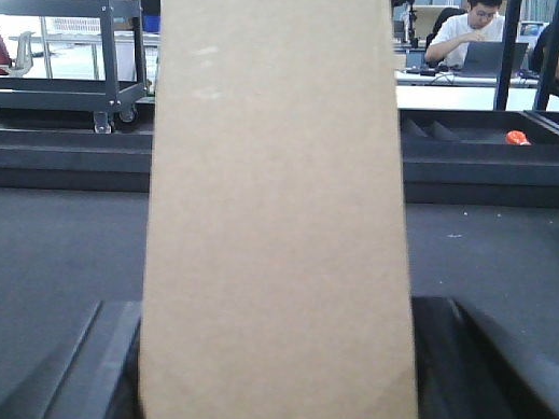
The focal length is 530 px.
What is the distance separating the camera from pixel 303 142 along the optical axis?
0.306ft

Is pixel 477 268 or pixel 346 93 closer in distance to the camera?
pixel 346 93

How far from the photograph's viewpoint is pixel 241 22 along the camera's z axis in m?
0.096

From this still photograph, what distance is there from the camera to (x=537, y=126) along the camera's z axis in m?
1.707

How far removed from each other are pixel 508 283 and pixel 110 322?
0.714 meters

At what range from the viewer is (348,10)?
96 millimetres

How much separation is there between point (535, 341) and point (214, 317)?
2.015ft

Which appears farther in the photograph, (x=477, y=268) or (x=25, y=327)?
(x=477, y=268)

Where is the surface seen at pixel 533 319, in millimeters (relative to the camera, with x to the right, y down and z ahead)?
(300, 130, 646)

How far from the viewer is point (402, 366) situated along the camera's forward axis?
8.9cm

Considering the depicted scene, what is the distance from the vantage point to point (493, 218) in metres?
0.920

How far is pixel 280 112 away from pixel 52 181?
1014 millimetres

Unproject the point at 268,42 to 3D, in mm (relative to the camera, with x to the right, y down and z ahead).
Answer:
(-2, -30, 95)

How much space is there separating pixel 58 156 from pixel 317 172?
3.253ft

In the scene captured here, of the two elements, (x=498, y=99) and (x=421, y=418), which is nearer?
(x=421, y=418)

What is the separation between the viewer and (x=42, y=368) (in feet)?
0.272

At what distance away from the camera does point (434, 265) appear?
0.763 meters

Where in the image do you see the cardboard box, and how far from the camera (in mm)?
(275, 163), 94 mm
